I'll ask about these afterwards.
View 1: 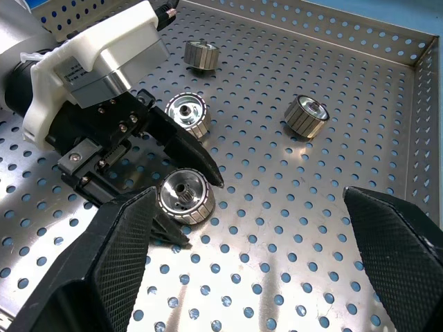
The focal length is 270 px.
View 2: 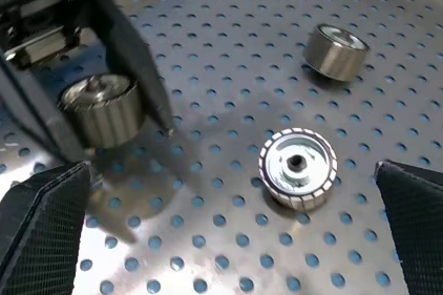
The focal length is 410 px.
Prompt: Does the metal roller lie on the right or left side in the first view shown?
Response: right

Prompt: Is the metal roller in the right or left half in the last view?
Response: right

